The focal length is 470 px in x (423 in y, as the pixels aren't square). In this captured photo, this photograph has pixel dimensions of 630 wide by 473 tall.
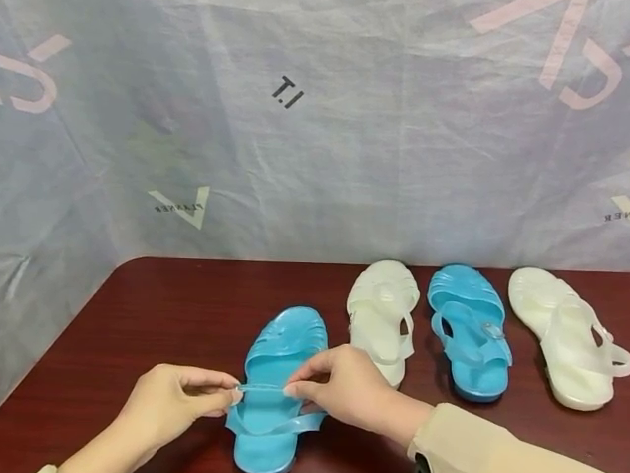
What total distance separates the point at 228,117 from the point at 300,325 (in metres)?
0.290

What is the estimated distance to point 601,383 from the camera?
47.6cm

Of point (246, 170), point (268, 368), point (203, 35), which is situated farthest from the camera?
point (246, 170)

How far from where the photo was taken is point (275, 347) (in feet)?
1.844

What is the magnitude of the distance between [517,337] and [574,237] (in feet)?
0.621

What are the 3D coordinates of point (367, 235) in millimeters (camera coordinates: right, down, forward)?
(74, -2, 661)

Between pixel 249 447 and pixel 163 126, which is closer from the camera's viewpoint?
pixel 249 447

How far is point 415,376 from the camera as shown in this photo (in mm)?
539

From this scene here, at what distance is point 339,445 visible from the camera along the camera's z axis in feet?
1.550

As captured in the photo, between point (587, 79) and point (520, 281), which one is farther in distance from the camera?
point (520, 281)

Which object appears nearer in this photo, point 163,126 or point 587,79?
point 587,79

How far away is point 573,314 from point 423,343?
0.177 metres

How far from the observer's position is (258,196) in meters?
0.639

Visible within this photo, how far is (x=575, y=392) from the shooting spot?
47.9 centimetres

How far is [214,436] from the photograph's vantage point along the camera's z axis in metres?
0.495

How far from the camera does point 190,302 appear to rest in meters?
0.704

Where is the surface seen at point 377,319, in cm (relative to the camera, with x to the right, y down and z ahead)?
(7.6, 11.3, 57.2)

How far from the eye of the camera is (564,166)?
549mm

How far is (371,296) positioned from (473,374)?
16.8 cm

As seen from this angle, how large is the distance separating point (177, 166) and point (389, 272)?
1.077 feet

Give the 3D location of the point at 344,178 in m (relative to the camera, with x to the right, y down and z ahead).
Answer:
(0.037, -0.080, 0.584)

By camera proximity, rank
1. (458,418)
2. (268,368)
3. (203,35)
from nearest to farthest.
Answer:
1. (458,418)
2. (203,35)
3. (268,368)

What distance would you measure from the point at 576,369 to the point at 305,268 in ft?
1.360
